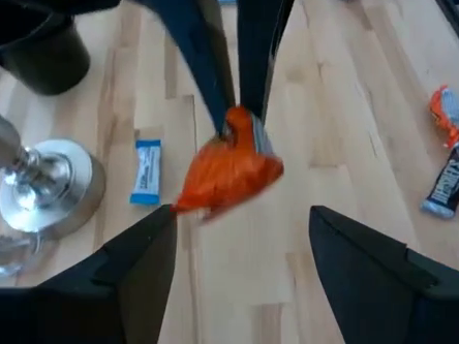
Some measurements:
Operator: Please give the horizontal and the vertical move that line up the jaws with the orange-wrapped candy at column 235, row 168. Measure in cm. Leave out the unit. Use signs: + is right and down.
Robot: (-0.4, -2.1)
